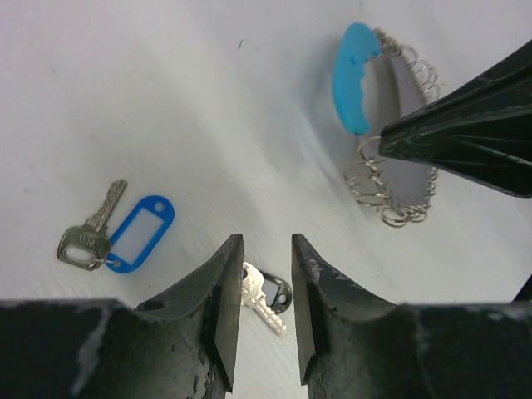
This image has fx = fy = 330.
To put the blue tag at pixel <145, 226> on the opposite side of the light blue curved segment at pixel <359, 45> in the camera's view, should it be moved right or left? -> Right.
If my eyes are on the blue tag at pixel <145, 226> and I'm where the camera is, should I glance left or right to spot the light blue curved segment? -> Right.
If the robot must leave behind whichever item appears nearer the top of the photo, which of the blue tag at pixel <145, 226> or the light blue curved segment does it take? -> The blue tag.
